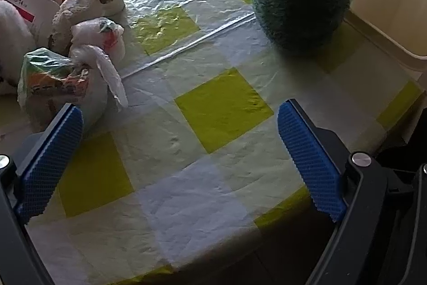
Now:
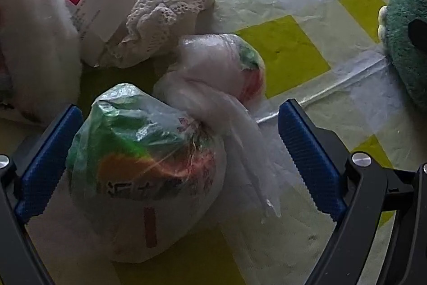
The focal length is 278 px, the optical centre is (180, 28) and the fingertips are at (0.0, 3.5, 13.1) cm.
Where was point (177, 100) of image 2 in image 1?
[72, 55]
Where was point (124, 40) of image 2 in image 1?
[53, 34]
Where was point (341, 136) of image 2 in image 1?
[201, 71]
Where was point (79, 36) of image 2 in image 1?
[34, 37]
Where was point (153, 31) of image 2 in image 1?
[64, 25]
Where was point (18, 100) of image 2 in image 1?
[4, 72]
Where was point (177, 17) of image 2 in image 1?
[73, 14]
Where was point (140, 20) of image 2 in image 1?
[57, 21]
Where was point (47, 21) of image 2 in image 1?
[12, 29]
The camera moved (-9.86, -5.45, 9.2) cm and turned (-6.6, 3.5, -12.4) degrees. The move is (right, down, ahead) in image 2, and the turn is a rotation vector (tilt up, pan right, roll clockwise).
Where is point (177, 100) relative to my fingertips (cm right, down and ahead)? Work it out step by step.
In image 1: (72, 55)
Lens distortion: too large to triangulate
Estimated depth ≈ 11.8 cm
Right of the camera = (x - centre x) · depth / focal length = (177 - 180) · 11.8 / 278 = -0.1 cm
Down from the camera = (y - centre y) · depth / focal length = (100 - 28) · 11.8 / 278 = 3.1 cm
From the fingertips = (right, down, depth) - fingertips = (-0.1, 3.1, 11.8) - (0.0, 3.5, 13.1) = (-0.1, -0.4, -1.3) cm
Would closing now pinch that exact spot? yes
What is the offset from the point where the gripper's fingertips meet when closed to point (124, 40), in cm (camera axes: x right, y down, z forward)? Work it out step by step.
In image 1: (53, 34)
Lens distortion: too large to triangulate
Estimated depth ≈ 13.9 cm
Right of the camera = (x - centre x) · depth / focal length = (124 - 180) · 13.9 / 278 = -2.8 cm
Down from the camera = (y - centre y) · depth / focal length = (40 - 28) · 13.9 / 278 = 0.6 cm
From the fingertips = (right, down, depth) - fingertips = (-2.8, 0.6, 13.9) - (0.0, 3.5, 13.1) = (-2.8, -2.9, 0.8) cm
Would closing now pinch that exact spot? no
